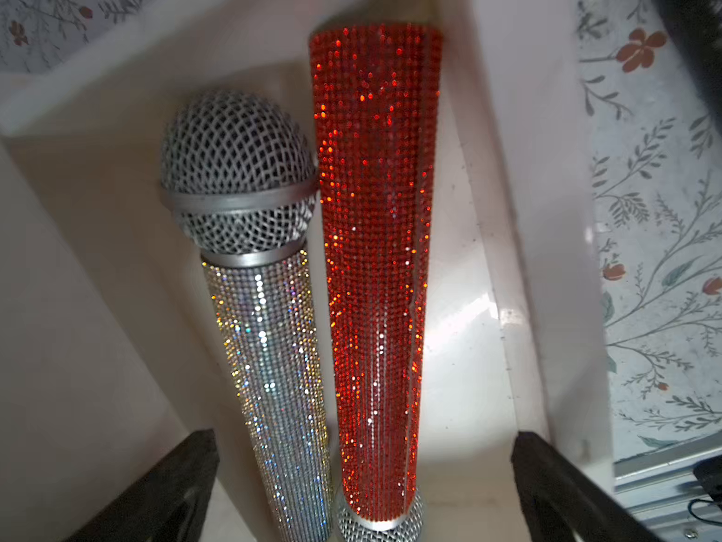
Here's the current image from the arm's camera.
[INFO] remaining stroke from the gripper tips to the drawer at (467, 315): 6.9 centimetres
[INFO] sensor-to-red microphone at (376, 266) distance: 10.0 centimetres
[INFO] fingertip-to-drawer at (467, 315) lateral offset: Right by 5.0 centimetres
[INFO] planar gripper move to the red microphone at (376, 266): Right by 0.3 centimetres and up by 4.5 centimetres
